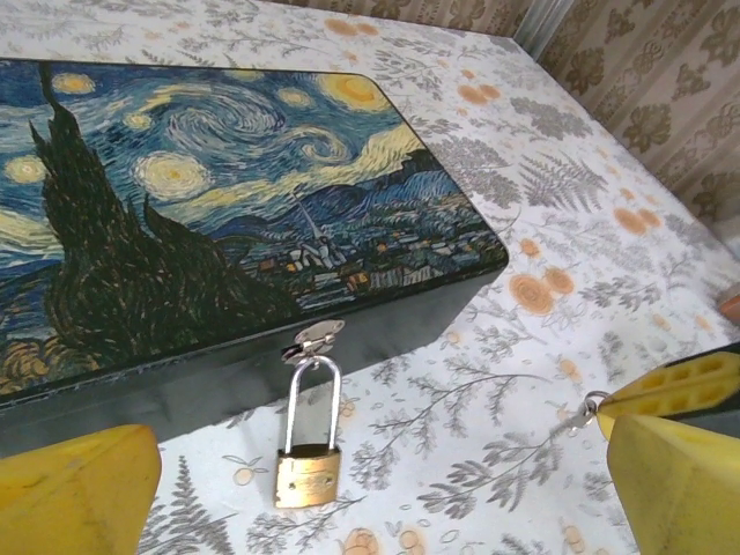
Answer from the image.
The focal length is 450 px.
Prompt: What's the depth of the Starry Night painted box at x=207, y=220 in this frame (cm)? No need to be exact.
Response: 19 cm.

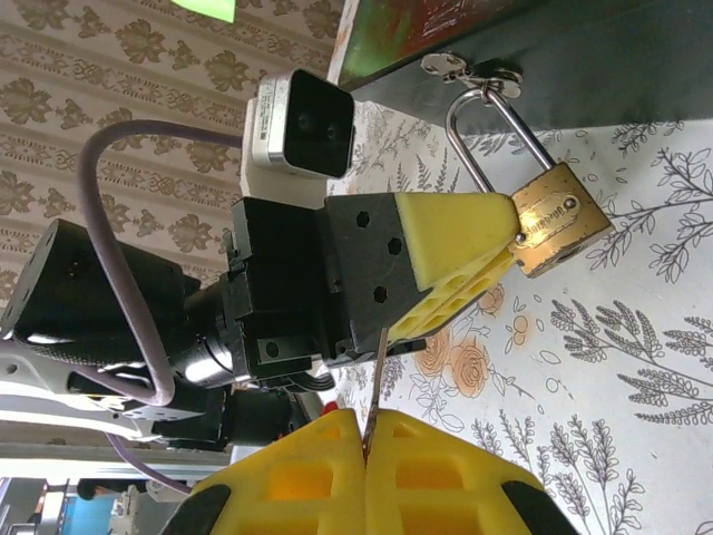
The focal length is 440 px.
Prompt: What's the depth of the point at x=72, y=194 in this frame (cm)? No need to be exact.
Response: 69 cm.

